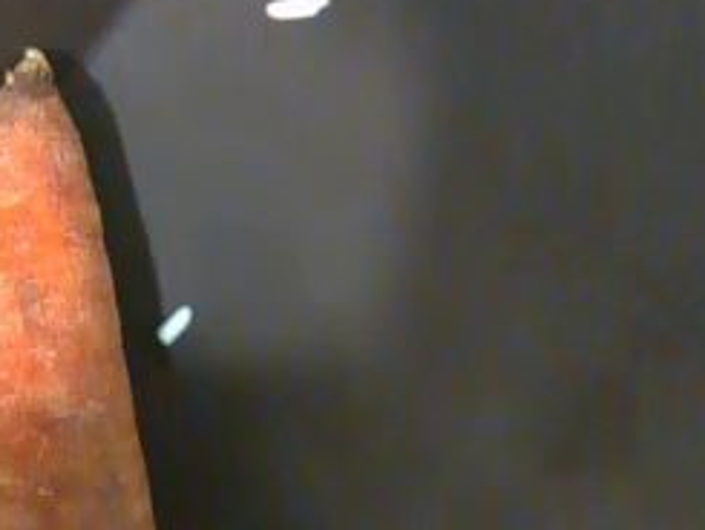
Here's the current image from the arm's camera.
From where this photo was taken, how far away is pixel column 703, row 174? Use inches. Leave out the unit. 4.8
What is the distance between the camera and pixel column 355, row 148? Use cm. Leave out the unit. 11.4
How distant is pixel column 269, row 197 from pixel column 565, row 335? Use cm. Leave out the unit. 3.9
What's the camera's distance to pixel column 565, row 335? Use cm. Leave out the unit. 11.9
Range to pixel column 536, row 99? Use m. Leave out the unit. 0.119
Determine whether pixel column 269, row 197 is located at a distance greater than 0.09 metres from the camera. Yes.
